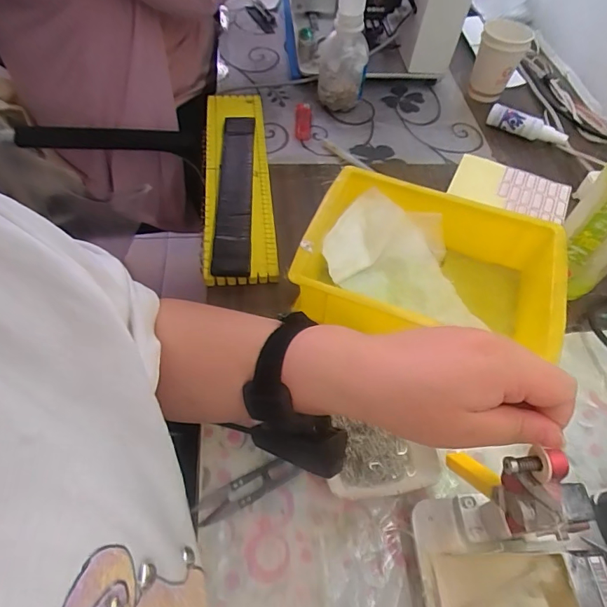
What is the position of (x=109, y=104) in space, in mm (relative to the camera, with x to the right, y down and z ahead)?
(-315, -323, 712)

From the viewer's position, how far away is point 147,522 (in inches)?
9.28

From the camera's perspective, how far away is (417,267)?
1.545 ft

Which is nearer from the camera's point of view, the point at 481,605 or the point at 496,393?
the point at 496,393

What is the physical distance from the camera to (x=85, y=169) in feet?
2.497

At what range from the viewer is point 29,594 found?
0.171 meters

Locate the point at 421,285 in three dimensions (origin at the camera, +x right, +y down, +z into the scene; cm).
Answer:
(12.7, -1.9, 47.2)

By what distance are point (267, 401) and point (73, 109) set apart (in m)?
0.710

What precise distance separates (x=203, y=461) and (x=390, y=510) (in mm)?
159

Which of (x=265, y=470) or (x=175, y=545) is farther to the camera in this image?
(x=265, y=470)

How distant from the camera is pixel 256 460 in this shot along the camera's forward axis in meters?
0.374

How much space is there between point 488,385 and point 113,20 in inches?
26.95

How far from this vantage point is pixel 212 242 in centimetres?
49.7

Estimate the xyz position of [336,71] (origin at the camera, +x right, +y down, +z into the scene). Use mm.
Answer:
(47, -333, 630)

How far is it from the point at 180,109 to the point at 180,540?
0.683m

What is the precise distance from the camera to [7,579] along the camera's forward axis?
0.167 m

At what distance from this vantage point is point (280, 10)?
0.816m

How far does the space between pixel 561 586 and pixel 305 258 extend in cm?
31.3

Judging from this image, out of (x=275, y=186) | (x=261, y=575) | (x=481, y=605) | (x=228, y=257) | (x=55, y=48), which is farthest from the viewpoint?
(x=55, y=48)

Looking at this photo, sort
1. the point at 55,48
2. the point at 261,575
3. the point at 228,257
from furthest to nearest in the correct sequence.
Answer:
1. the point at 55,48
2. the point at 228,257
3. the point at 261,575

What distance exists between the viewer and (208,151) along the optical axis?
1.906ft

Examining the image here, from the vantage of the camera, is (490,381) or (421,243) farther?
(421,243)

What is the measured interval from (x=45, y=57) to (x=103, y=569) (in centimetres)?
74.2
